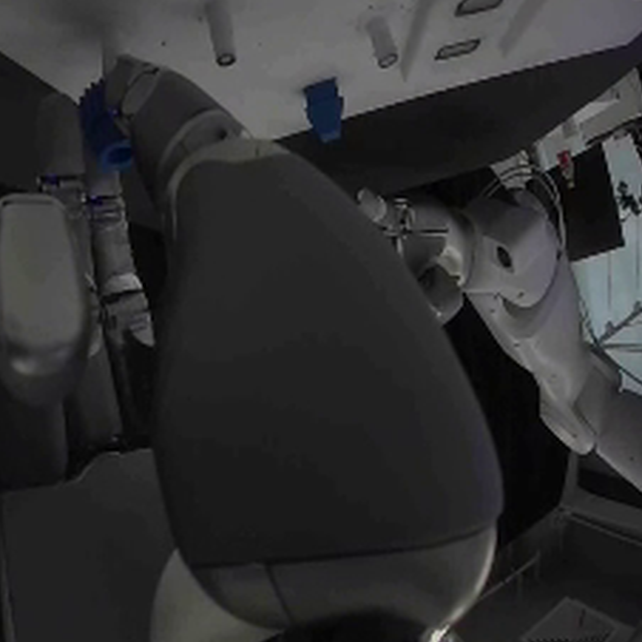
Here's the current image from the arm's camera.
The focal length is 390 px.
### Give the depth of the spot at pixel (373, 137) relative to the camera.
about 32.9 cm

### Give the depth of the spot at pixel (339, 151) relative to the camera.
about 34.4 cm

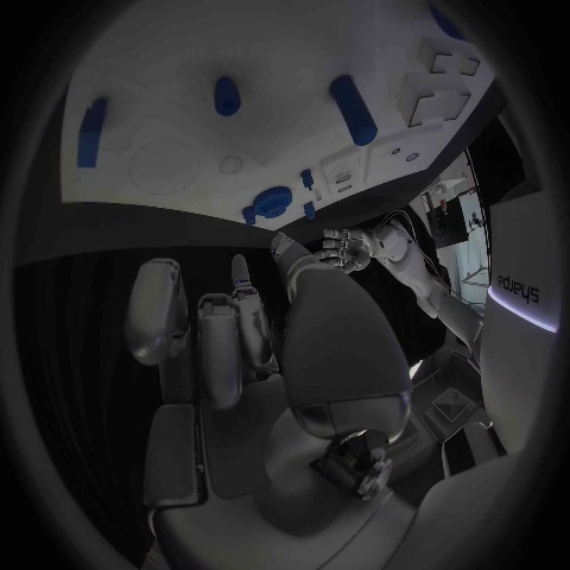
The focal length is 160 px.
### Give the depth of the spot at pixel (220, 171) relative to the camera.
about 14.5 cm

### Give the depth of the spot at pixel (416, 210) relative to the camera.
about 109.5 cm

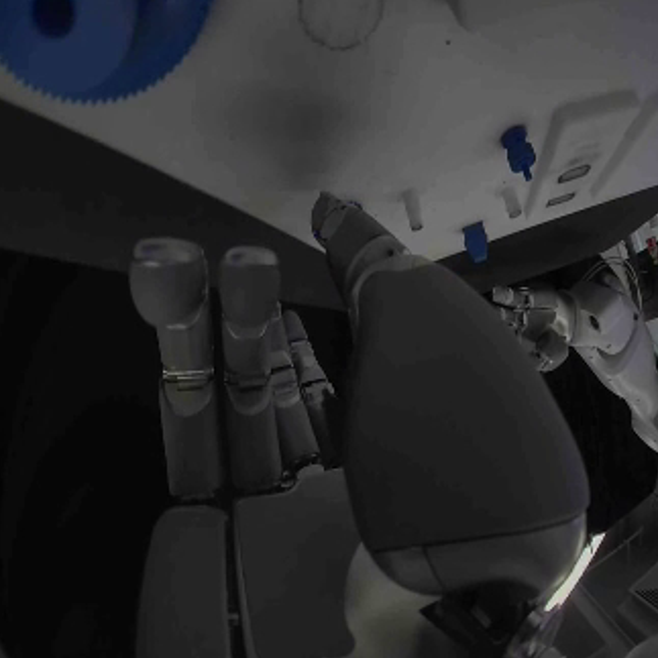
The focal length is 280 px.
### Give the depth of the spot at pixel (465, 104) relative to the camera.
about 9.0 cm

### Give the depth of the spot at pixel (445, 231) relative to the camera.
about 21.4 cm

